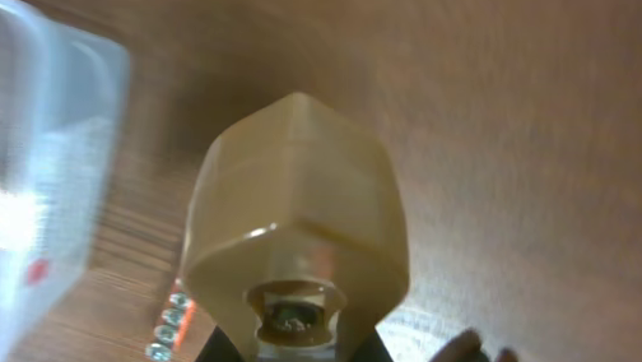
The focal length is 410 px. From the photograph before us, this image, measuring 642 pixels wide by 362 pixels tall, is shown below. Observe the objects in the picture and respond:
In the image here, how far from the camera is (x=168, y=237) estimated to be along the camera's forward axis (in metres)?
0.271

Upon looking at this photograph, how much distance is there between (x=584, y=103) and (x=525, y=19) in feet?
0.198

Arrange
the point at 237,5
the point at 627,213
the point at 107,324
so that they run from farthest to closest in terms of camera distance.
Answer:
1. the point at 107,324
2. the point at 627,213
3. the point at 237,5

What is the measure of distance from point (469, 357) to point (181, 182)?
0.738ft

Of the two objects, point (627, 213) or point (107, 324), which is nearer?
point (627, 213)

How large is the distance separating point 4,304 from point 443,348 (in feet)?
1.036

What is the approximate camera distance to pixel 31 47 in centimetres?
23.9

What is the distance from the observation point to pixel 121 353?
0.964 feet

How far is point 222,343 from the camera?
0.071 metres

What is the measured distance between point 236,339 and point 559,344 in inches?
11.45

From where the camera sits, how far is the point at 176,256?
0.274 m

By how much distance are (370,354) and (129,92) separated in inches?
9.17

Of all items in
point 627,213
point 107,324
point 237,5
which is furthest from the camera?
point 107,324

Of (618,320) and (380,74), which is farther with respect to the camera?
(618,320)

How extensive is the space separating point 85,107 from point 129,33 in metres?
0.055

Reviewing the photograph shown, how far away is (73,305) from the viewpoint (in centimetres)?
28.4

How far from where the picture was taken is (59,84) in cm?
24.5

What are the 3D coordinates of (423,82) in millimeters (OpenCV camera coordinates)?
(59, -58, 245)

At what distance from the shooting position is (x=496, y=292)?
280mm

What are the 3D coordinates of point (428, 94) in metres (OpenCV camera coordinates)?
(0.063, -0.051, 0.247)

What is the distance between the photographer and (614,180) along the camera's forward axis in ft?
0.854

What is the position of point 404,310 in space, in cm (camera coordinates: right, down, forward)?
(5.5, 8.7, 28.3)

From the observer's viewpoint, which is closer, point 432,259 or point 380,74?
point 380,74
